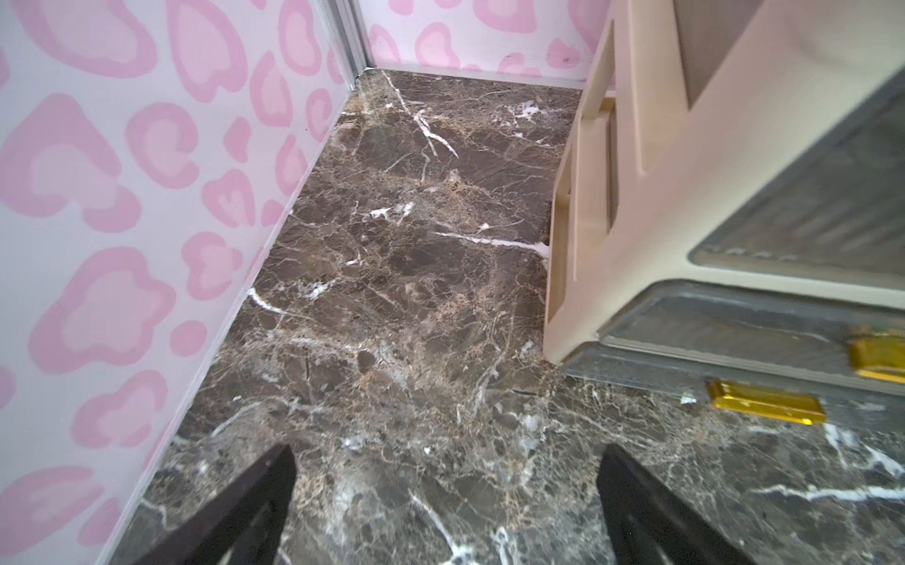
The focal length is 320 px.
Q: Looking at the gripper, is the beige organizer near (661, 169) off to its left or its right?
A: Right.
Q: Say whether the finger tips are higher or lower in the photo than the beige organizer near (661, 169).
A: Lower.
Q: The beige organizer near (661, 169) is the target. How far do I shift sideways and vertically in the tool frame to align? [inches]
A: Right by 2.5 inches; up by 2.9 inches.
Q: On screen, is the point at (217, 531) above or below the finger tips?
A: Below.
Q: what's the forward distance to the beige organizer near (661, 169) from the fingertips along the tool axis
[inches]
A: Approx. 1.3 inches.
